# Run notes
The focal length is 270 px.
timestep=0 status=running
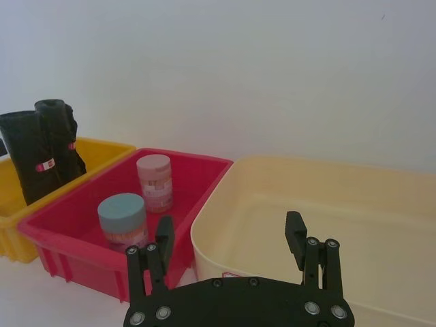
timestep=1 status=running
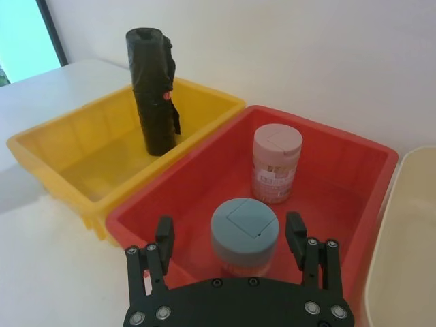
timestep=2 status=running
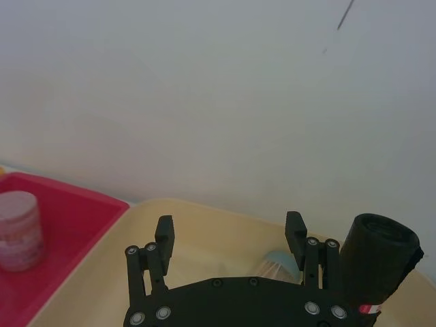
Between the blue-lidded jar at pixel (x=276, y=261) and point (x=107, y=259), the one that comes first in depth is point (x=107, y=259).
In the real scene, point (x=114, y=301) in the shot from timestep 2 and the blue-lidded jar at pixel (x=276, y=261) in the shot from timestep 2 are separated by 192 mm, point to point.
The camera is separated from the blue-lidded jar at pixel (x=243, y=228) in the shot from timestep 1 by 190 mm.
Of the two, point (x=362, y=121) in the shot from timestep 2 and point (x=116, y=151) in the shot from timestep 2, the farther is point (x=116, y=151) in the shot from timestep 2.
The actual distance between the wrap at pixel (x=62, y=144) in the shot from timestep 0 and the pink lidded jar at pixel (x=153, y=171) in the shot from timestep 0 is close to 164 mm.
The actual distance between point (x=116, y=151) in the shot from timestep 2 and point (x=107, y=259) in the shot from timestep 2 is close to 184 mm.
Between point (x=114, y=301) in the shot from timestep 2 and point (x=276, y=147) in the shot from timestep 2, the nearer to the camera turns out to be point (x=114, y=301) in the shot from timestep 2.
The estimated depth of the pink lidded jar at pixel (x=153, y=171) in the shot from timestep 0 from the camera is 382 mm.
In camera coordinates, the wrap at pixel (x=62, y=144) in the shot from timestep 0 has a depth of 419 mm.
